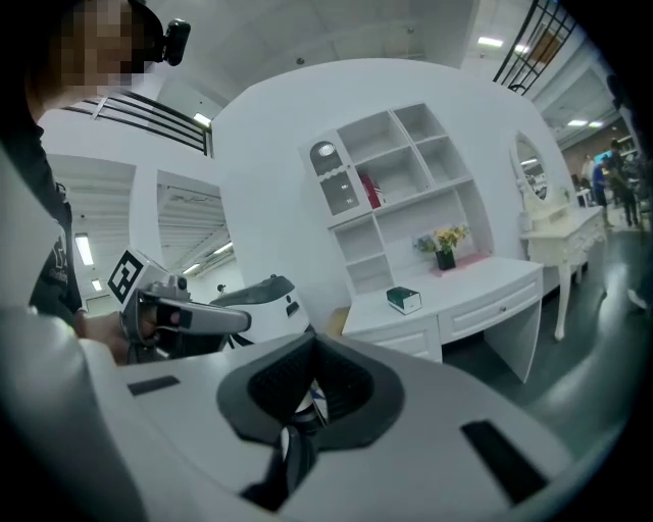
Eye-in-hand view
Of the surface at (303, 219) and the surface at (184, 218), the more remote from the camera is the surface at (184, 218).
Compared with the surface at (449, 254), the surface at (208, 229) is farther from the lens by 2.14 m.
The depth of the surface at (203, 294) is 4.60 m.
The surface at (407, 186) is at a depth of 1.00 m.
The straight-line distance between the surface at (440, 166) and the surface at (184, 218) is 3.49 m.
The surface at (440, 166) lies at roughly 0.90 m from the camera.
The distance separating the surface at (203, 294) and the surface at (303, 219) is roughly 5.38 m.
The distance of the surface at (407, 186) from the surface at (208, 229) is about 3.69 m.
